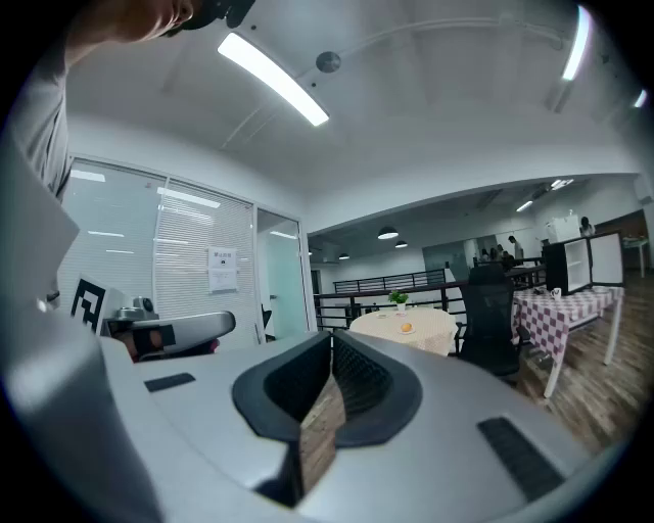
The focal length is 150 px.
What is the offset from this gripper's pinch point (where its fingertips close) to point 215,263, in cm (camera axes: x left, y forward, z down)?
(123.7, 131.4, 0.4)

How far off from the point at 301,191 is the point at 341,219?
1112mm

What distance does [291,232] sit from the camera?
9.097 feet

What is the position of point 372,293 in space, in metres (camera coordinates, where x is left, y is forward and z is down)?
(-0.632, 2.281, 0.552)

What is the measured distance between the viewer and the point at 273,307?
2.958 metres

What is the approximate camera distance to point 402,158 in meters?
2.016

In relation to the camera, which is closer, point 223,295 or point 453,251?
point 223,295

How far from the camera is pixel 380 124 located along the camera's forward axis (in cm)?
213.9

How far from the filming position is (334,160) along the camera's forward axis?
2652 mm

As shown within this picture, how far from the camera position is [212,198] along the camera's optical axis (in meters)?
1.475

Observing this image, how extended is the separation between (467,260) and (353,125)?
7.058 m

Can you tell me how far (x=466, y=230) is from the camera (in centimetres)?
525.7

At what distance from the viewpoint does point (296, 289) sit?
104.12 inches

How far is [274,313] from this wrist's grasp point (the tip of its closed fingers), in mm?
3236

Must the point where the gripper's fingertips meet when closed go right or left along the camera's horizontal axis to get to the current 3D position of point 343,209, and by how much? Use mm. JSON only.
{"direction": "right", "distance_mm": 219}

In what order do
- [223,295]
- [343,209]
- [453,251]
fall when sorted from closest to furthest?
1. [223,295]
2. [343,209]
3. [453,251]

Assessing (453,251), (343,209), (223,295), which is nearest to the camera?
(223,295)

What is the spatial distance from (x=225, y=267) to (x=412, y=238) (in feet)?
23.198

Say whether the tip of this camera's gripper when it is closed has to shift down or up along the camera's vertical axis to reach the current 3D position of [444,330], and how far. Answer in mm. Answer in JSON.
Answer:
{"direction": "down", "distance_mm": 510}

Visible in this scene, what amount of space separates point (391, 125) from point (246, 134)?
2358 mm

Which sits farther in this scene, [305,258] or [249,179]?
[305,258]

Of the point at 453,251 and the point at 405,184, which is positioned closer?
the point at 405,184

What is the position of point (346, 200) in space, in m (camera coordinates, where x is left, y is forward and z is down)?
(-0.264, 2.492, -0.961)

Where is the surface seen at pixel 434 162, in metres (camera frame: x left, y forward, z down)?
(-1.489, 1.760, -1.366)

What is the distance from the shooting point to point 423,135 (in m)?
1.814

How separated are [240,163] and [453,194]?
10.036 feet

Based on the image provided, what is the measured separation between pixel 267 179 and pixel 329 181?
1.120 metres
